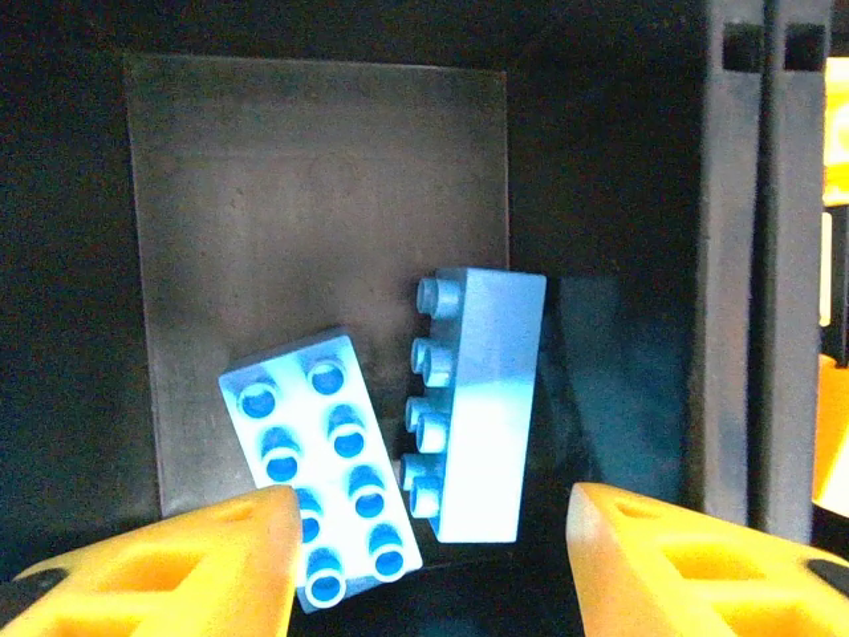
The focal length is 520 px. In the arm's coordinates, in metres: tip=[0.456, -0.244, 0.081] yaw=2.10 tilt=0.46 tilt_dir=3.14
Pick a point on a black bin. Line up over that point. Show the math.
Black bin: pixel (317, 186)
Going straight down, the gripper lands at: (387, 434)
Error right in the image ≈ -0.018 m
Error up in the image ≈ 0.067 m
Image right, in the arm's axes = (cos(yaw), sin(yaw)) = (cos(2.10), sin(2.10)) = (-0.505, 0.863)
Image up, in the arm's axes = (-sin(yaw), cos(yaw)) = (-0.863, -0.505)
Move = error right · image right + error up · image up = -0.018 · (-0.505, 0.863) + 0.067 · (-0.863, -0.505) = (-0.049, -0.049) m
Goal = tip + move = (0.456, -0.244) + (-0.049, -0.049) = (0.407, -0.293) m
Length of the move = √((-0.049)² + (-0.049)²) = 0.069 m
Lined up before moving (within 0.02 m)? 0.069 ≥ 0.02, so no
